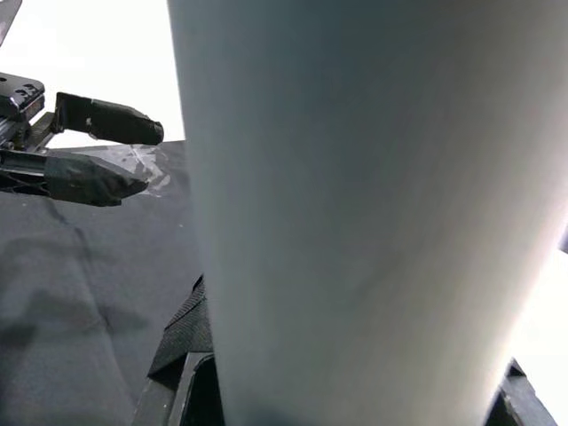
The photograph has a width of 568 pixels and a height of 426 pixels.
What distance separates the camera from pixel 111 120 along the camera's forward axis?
9.68 inches

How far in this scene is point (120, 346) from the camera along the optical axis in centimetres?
26.4

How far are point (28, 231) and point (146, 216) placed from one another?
107mm

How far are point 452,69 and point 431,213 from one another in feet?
0.055

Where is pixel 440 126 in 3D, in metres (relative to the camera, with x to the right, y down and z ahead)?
(0.018, -0.010, 0.041)

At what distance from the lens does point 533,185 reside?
0.046 metres

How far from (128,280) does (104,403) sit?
4.29 inches

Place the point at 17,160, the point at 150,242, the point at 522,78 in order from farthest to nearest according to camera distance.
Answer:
the point at 150,242 > the point at 17,160 > the point at 522,78

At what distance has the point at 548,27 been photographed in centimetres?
3.8

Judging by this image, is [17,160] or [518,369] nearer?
[518,369]

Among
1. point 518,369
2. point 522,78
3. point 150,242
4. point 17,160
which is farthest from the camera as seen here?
point 150,242

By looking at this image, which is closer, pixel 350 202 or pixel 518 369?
pixel 350 202

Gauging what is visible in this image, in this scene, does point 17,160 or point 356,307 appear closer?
point 356,307

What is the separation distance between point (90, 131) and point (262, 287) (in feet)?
0.789

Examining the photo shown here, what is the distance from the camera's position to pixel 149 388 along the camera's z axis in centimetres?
6.3

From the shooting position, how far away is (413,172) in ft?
0.143

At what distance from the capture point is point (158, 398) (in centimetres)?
6.2

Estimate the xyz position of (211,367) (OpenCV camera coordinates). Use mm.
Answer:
(-13, 29, 66)

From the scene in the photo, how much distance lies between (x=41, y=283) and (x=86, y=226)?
81 mm

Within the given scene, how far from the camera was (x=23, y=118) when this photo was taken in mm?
224

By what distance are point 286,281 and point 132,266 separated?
0.315 meters

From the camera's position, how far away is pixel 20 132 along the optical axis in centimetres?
22.4

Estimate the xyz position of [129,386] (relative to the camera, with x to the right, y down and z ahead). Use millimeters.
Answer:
(-102, 117, 243)
